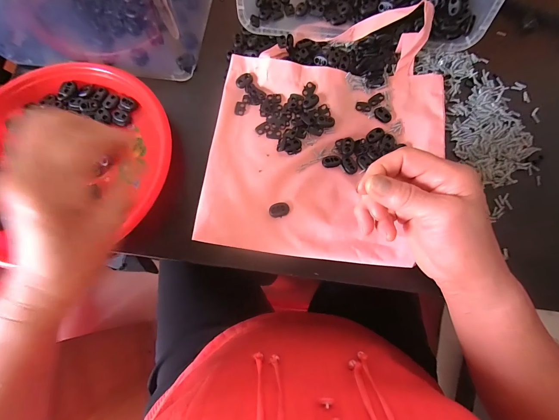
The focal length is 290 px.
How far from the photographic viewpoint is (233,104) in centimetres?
35.8

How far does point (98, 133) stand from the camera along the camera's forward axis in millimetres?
210

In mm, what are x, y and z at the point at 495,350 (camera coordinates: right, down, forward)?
(189, 124, 251)

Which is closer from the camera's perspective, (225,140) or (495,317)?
(495,317)

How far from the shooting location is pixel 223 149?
0.339 metres

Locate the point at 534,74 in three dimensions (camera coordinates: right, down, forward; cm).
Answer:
(39.7, -21.0, 44.3)

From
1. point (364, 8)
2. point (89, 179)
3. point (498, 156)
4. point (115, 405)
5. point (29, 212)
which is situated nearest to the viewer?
point (29, 212)

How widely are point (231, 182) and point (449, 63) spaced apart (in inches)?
12.71

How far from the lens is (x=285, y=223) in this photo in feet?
1.035

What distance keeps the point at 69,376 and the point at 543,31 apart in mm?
1009

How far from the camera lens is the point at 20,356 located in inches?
7.94

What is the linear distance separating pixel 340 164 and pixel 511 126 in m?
0.216

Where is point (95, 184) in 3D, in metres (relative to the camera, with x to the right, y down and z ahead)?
(-0.128, -0.018, 0.199)

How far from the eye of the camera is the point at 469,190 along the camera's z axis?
0.211 meters

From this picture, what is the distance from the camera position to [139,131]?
354 mm

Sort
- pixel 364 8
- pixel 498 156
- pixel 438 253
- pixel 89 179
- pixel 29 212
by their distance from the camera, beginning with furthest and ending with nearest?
pixel 364 8 → pixel 498 156 → pixel 438 253 → pixel 89 179 → pixel 29 212

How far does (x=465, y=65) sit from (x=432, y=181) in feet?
0.825

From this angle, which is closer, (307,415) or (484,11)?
(307,415)

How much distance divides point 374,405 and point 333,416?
3.6 cm

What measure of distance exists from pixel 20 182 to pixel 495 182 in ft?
1.410

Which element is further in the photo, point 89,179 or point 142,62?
point 142,62

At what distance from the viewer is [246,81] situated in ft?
1.189

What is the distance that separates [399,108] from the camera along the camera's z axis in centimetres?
35.2
